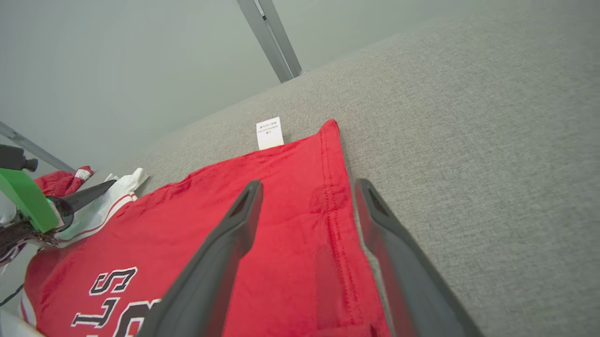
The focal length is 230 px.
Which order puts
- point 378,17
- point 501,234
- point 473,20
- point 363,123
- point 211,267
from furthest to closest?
point 378,17, point 473,20, point 363,123, point 501,234, point 211,267

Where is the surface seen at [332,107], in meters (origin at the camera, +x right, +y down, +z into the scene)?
(0.036, -0.065, 0.250)

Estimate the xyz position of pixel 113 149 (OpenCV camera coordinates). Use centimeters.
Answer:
(-65.3, -6.6, 79.4)

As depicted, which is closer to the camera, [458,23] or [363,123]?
[363,123]

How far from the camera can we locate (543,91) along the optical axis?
16.3 cm

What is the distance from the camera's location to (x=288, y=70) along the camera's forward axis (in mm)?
606

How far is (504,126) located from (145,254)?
0.316 meters

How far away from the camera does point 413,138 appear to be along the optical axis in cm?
18.0

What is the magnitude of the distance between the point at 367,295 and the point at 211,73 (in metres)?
0.644

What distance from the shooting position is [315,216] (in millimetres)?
165

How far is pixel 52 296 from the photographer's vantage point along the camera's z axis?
23.1 cm

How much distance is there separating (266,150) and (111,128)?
30.66 inches

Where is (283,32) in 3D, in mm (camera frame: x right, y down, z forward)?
(-37, -322, 543)

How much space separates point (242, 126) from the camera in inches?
12.11

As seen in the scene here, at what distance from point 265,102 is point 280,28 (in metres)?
0.310

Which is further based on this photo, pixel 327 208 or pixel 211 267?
pixel 327 208

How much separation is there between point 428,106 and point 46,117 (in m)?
1.052

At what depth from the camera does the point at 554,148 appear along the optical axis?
13.6 centimetres

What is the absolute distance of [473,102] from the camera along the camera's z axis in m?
0.181

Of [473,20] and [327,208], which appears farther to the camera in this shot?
[473,20]

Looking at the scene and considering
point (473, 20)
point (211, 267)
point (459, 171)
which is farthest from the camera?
point (473, 20)

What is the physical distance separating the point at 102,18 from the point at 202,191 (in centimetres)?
58.9

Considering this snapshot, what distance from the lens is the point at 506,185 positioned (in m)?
0.134
